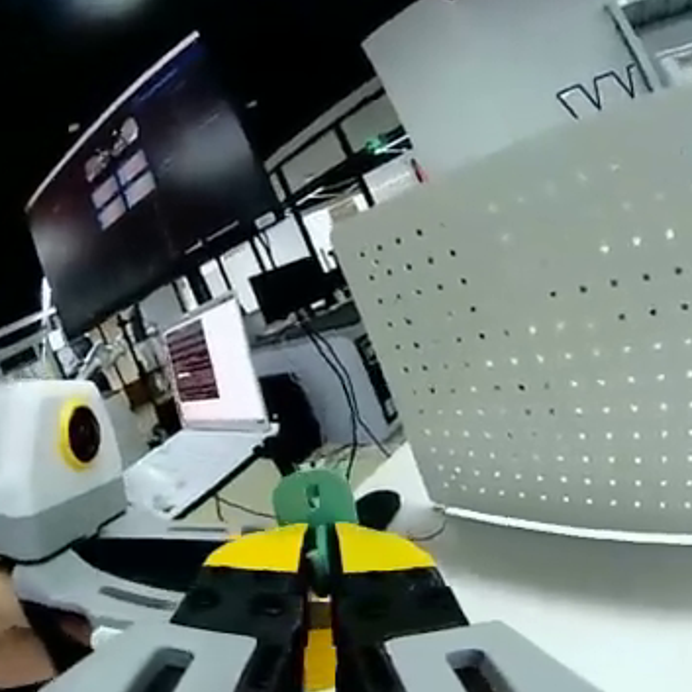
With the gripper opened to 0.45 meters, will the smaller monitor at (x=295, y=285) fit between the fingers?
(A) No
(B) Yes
B
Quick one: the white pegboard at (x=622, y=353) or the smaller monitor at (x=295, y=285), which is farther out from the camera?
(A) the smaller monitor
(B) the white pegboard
A
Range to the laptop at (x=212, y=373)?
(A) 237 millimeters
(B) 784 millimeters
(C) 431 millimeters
B
